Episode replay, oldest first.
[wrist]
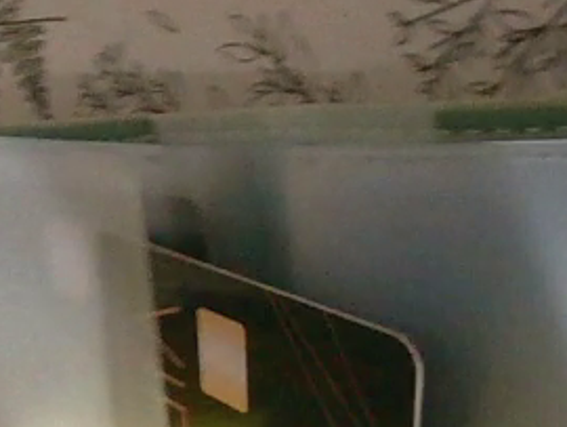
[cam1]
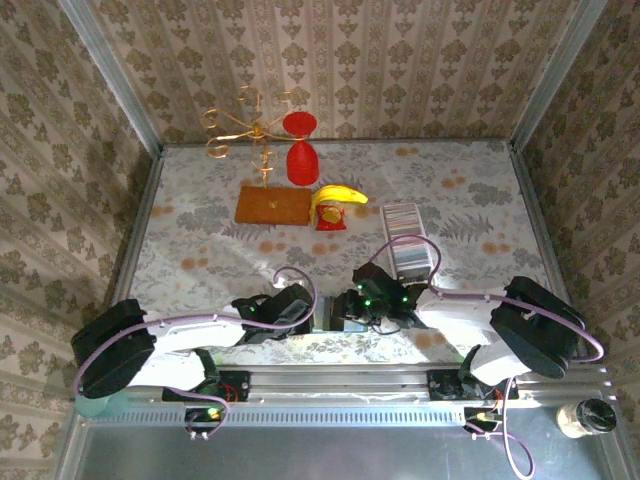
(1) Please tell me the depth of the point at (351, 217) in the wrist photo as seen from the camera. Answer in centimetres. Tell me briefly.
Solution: 9.0 cm, roughly.
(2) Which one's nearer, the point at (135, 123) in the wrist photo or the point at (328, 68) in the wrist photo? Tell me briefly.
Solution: The point at (328, 68) in the wrist photo.
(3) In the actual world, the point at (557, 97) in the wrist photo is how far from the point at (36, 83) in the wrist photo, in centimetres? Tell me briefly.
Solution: Estimated: 8.6 cm.
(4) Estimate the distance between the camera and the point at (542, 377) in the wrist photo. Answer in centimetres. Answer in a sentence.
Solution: That's 7.8 cm.
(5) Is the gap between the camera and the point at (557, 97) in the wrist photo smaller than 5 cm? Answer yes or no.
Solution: No
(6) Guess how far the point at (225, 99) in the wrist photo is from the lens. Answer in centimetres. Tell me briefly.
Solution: Approximately 11.3 cm.
